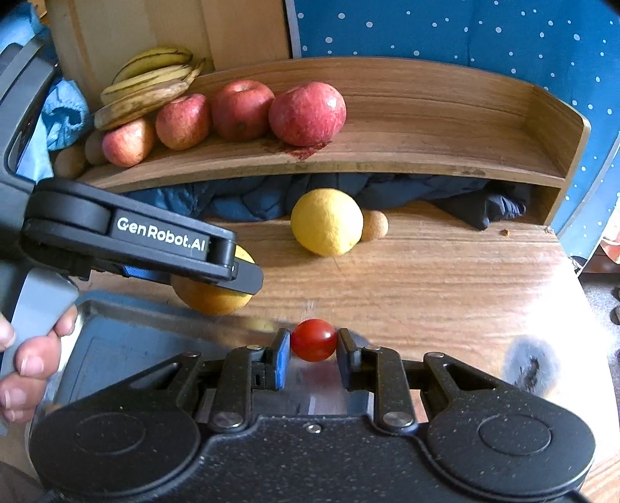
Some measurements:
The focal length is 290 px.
Operator: Making a collage where they overlap and the real depth order is kept, which of the lemon @ [326, 219] or the cherry tomato @ [313, 337] goes behind?
Robot: The lemon
Operator: Would it be incorrect to say the cherry tomato @ [313, 337] sits farther from the lens than the small tan round fruit @ [375, 222]?
Robot: Yes
